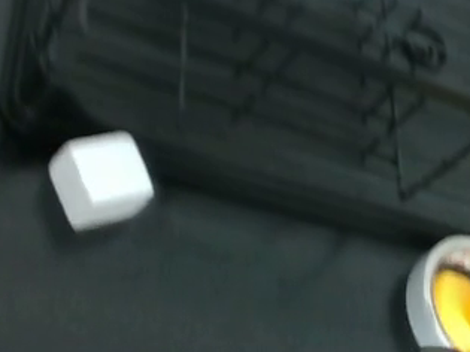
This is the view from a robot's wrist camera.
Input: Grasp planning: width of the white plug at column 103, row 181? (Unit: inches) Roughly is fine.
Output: 2in
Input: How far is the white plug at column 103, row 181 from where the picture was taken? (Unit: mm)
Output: 441mm
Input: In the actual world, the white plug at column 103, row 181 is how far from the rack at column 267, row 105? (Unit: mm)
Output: 136mm
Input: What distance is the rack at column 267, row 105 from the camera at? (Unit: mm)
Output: 549mm
